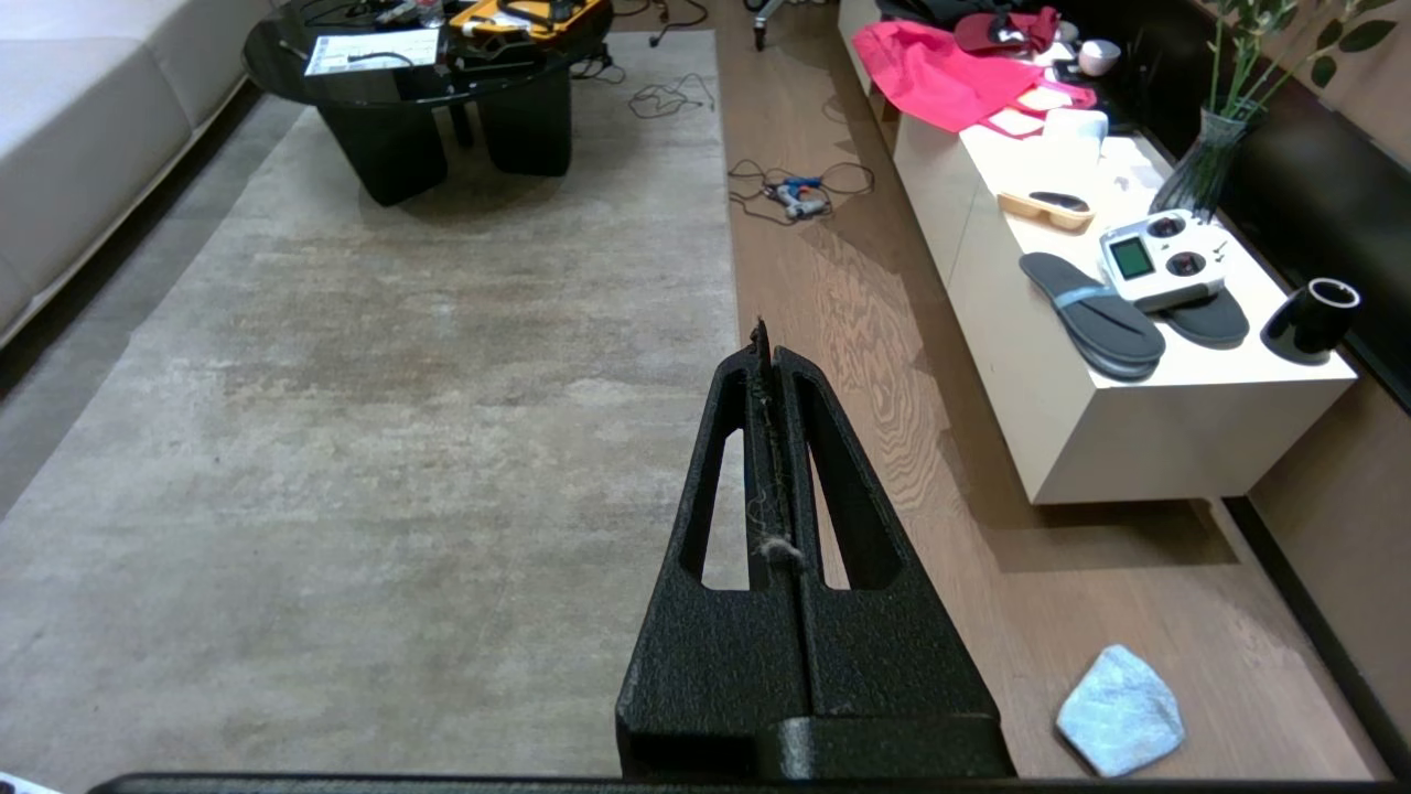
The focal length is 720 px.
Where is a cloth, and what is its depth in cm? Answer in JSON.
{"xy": [1121, 712], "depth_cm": 102.7}
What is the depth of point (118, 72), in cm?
172.6
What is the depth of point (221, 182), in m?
2.044
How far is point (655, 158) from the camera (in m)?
2.128
